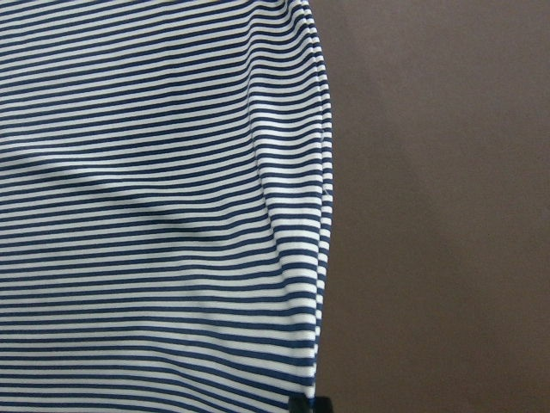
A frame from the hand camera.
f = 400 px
distance from camera to point (267, 327) (centimeters)? No need to be exact. Answer in JSON. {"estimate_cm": 18}
What's the depth to point (186, 134) (centimeters)? No need to be exact. Answer in JSON. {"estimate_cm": 24}
Estimate how far from the lens point (510, 328) is. Use centimeters. No need to be exact. Answer in JSON. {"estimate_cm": 22}
Compute the depth of point (146, 199) in camera coordinates. Use centimeters. No need to be exact. Answer in JSON. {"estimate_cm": 23}
Point (218, 262) — depth (centimeters)? No need to be exact. Answer in JSON. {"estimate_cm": 22}
Find the depth of point (90, 282). Use centimeters. No need to be exact. Answer in JSON. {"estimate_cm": 23}
